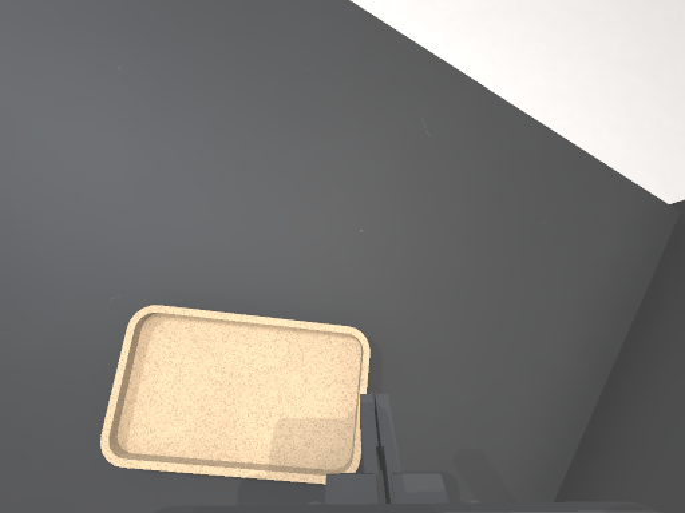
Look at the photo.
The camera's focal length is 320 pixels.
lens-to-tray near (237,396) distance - 17.7 cm
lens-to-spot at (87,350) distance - 17.7 cm
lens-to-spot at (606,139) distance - 133.9 cm
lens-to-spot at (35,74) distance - 20.6 cm
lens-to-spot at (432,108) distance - 22.6 cm
